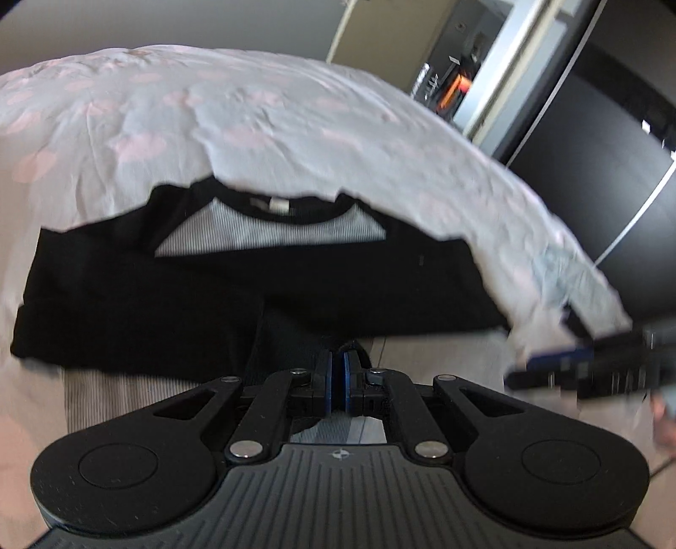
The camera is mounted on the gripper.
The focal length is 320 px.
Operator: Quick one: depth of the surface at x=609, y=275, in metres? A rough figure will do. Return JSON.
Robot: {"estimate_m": 1.18}
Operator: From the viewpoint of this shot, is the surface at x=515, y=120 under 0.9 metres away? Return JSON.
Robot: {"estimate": false}
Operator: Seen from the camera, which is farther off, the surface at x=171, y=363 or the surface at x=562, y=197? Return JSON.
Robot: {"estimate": "surface at x=562, y=197"}
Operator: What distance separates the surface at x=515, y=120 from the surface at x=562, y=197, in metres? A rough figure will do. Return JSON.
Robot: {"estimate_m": 0.51}
